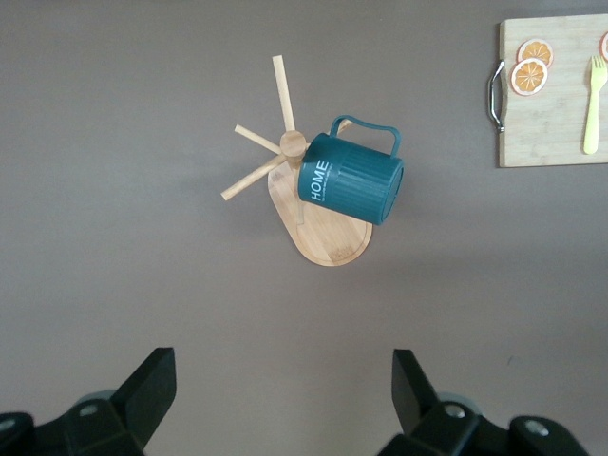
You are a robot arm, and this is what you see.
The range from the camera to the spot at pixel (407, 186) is 63.5 centimeters.
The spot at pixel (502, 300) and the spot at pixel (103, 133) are 75.4 centimeters apart.
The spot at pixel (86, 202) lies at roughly 62.8 centimeters from the camera.
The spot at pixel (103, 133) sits 61.6 centimeters from the camera.
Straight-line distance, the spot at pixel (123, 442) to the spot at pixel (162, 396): 5.2 centimeters.
